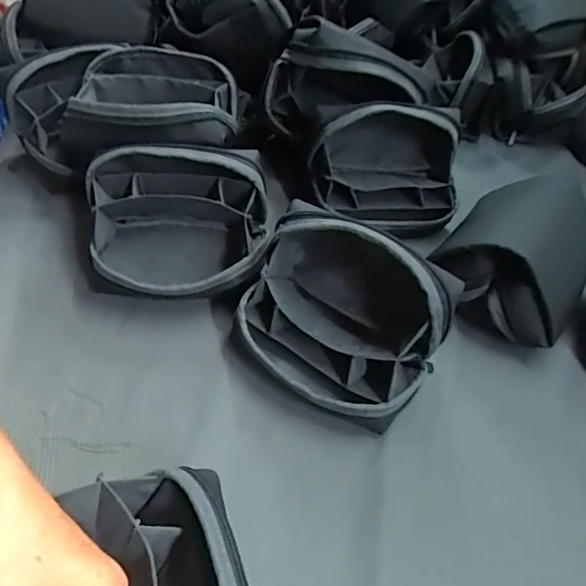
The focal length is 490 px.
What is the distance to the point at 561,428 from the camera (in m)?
0.42

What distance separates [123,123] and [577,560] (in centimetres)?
52.5

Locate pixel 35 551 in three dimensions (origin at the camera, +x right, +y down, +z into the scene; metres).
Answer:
(-0.105, 0.106, 0.200)

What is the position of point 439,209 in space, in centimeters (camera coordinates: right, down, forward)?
(17.0, -9.7, 56.7)

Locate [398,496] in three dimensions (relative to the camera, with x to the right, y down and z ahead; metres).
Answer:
(0.080, 0.154, 0.371)

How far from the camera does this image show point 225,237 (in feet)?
1.68

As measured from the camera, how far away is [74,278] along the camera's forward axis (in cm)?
50.3

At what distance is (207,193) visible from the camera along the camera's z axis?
49.7cm

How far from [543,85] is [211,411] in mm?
653

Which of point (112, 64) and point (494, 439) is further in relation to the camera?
point (112, 64)

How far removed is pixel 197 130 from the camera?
48.1 centimetres

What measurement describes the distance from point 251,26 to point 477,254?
0.40 m

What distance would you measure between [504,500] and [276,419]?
186mm

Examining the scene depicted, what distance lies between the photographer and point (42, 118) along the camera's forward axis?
59.2 cm

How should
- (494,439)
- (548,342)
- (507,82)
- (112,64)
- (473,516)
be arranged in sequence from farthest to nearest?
(507,82) → (112,64) → (548,342) → (494,439) → (473,516)

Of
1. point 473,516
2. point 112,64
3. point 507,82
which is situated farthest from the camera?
point 507,82

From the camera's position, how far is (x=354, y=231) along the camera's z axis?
367 millimetres

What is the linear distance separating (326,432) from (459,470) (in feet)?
0.36

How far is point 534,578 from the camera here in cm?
33.7

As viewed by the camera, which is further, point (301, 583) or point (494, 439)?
point (494, 439)

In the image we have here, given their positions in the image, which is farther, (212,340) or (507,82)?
(507,82)

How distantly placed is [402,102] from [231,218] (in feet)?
0.69

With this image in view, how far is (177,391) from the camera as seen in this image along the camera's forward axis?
424mm
